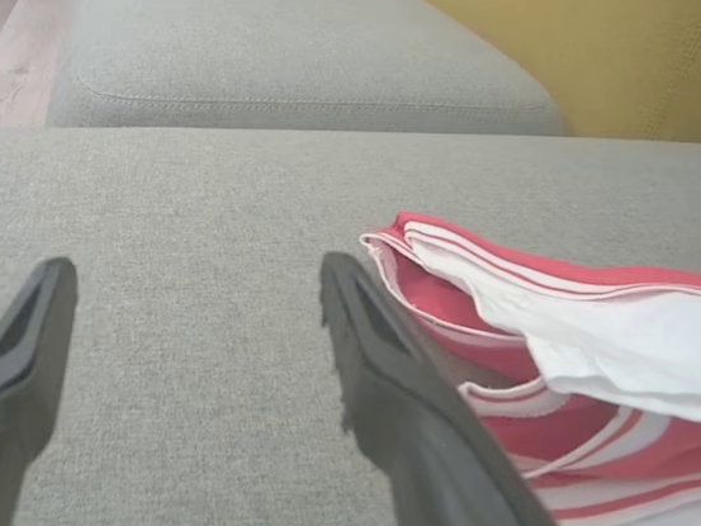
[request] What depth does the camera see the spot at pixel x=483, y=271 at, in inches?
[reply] Around 12.0 in.
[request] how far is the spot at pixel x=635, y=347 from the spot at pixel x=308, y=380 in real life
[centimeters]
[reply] That's roughly 12.2 cm.
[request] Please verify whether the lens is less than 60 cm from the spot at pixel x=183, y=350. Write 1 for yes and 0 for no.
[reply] 1
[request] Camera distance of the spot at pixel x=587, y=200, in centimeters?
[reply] The spot at pixel x=587, y=200 sits about 42.2 cm away.
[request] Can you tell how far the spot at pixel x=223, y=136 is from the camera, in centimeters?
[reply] I'd say 44.0 cm.
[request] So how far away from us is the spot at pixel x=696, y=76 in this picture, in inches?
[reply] The camera is 27.1 in from the spot at pixel x=696, y=76.
